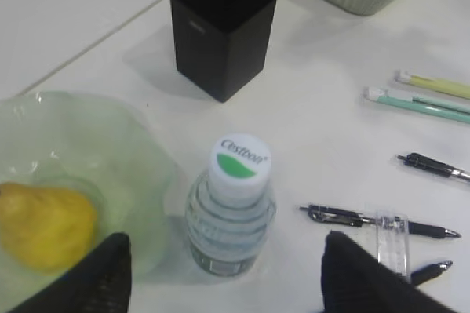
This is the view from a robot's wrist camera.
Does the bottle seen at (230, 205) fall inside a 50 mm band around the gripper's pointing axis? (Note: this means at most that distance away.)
Yes.

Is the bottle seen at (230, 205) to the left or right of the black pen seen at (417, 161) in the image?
left

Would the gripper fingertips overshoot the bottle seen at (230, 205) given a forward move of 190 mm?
Yes.

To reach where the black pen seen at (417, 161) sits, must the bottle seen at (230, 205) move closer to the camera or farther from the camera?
farther

